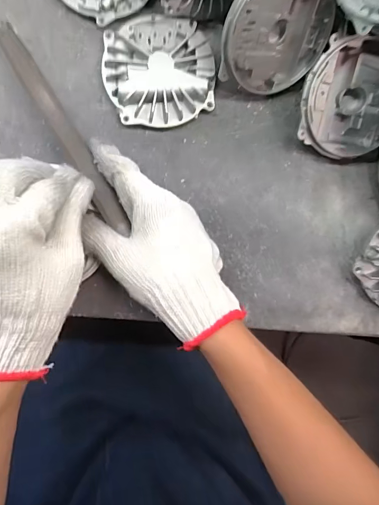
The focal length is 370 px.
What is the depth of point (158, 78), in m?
0.35
